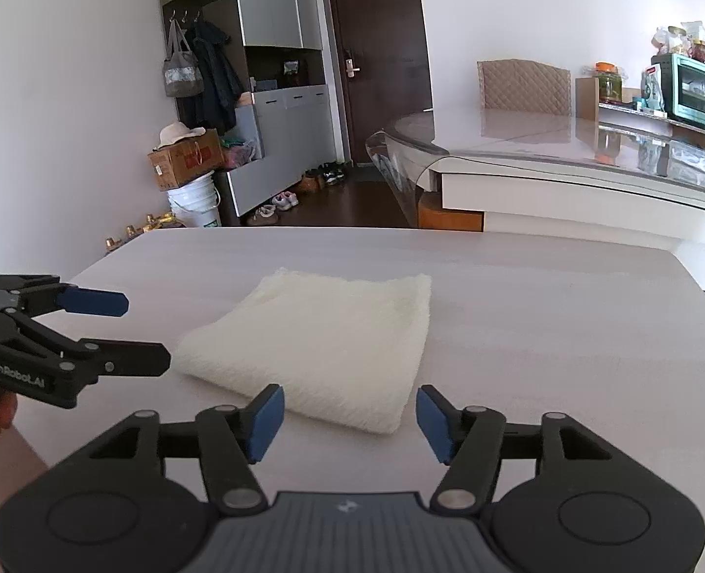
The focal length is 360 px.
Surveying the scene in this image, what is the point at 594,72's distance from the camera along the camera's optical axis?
1.168m

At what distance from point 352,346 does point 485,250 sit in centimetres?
19.2

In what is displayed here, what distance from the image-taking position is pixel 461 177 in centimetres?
35.1

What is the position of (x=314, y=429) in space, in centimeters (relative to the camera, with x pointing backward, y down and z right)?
(-18.3, 7.6, -2.0)

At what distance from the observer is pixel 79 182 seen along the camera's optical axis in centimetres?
144.7

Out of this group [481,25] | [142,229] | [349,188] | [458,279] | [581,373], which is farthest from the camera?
[349,188]

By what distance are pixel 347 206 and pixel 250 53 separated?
1.399 m

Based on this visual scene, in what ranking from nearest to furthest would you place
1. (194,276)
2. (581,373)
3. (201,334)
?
1. (581,373)
2. (201,334)
3. (194,276)

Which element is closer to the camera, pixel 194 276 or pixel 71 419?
pixel 71 419

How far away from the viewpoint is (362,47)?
9.410ft

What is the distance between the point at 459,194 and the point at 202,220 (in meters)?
1.938

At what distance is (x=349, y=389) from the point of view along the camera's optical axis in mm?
195

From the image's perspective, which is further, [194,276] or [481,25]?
[481,25]

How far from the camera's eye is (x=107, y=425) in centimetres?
18.9

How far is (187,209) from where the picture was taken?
192.4 centimetres

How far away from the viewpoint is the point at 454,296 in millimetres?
279

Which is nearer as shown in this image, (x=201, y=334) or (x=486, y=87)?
(x=201, y=334)

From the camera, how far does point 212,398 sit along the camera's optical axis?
0.684ft

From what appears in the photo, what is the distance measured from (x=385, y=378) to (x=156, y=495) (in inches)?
6.30

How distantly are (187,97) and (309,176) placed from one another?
1.208 metres

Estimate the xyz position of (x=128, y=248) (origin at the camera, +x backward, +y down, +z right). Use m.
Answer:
(-0.504, -0.066, -0.359)

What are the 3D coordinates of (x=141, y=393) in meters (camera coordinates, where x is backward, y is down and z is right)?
(-0.216, 0.073, -0.147)

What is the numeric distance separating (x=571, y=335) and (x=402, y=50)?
10.933ft
